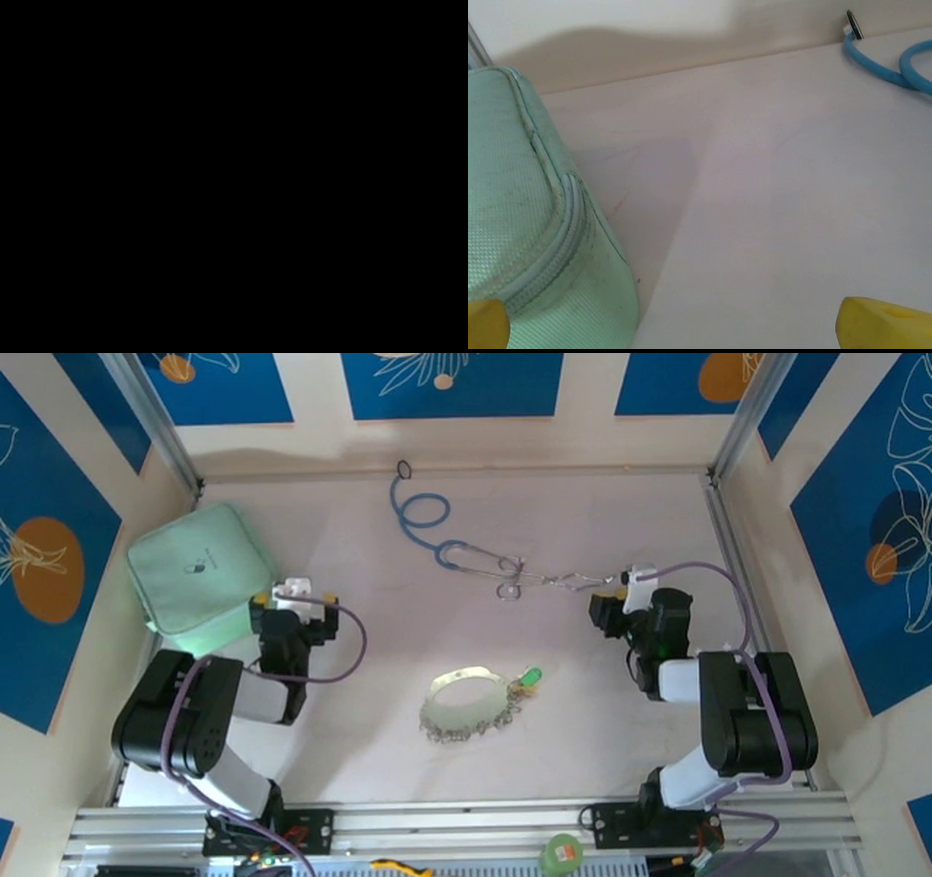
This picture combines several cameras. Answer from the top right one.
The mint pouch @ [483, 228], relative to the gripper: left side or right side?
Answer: Left.
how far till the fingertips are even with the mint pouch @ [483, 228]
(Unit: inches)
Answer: 1.3 in.
